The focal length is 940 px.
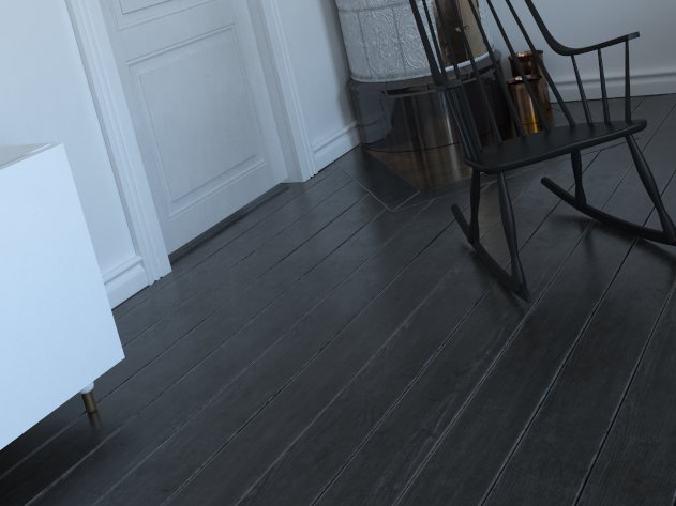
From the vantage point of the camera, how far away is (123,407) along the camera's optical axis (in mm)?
2634

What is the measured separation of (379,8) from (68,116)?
1.61m

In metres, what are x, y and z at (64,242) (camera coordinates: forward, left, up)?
(2.43, 0.69, 0.03)

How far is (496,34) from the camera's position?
4.63 m

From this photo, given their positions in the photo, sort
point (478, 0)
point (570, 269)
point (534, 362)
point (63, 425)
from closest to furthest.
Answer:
point (534, 362) < point (63, 425) < point (570, 269) < point (478, 0)

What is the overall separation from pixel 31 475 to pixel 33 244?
1.82 feet

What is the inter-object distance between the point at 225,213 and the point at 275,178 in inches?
15.0

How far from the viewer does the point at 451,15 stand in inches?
163

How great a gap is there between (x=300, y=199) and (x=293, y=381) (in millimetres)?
1571

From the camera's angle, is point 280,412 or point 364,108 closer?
point 280,412

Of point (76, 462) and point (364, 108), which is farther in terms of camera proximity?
point (364, 108)

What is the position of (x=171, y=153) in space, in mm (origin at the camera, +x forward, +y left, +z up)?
(3643, 640, 384)

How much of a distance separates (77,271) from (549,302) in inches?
49.7

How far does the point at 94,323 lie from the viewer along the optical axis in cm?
253

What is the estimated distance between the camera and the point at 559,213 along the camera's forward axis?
10.6 feet

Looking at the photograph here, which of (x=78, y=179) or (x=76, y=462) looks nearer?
(x=76, y=462)

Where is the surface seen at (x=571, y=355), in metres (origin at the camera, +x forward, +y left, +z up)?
(2.35, -0.57, -0.25)

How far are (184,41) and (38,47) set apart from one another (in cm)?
78

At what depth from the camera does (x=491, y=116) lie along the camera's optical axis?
302 cm

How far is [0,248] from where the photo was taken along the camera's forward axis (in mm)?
2275

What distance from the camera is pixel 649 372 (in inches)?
86.7

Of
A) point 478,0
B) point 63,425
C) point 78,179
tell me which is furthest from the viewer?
point 478,0

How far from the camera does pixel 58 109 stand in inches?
122
